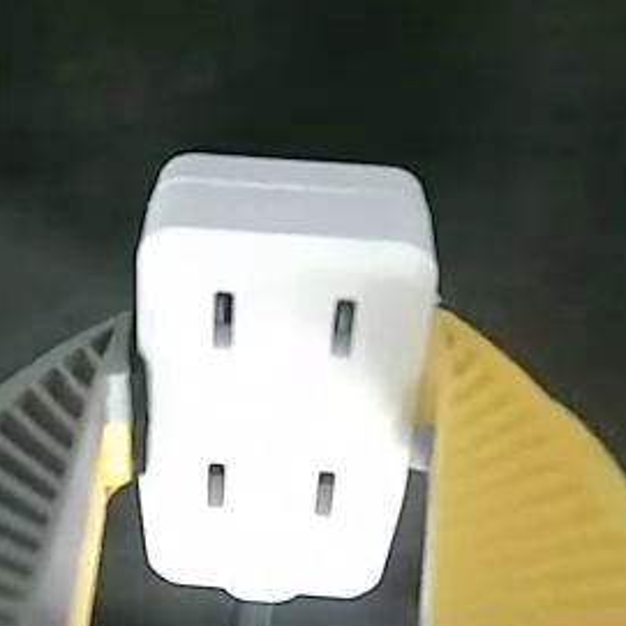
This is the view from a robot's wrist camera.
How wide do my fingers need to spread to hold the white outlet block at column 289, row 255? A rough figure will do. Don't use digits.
Three centimetres

